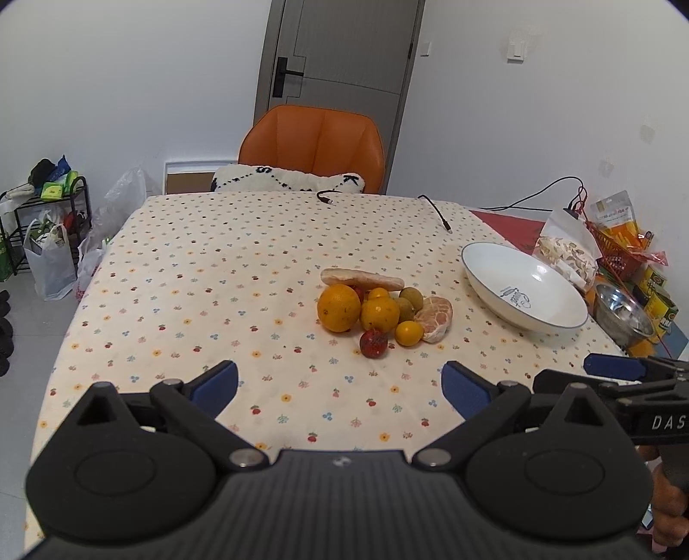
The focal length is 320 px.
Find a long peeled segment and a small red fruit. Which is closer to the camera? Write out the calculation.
Long peeled segment: pixel (362, 279), depth ≈ 33.6 cm
Small red fruit: pixel (373, 342), depth ≈ 27.9 cm
Compare the depths: 27.9 < 33.6
Answer: small red fruit
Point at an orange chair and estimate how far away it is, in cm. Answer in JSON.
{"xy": [312, 144], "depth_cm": 101.2}
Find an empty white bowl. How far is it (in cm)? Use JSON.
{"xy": [523, 297], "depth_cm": 41.7}
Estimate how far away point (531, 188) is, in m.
1.023
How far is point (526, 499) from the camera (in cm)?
4.1
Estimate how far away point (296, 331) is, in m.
0.298
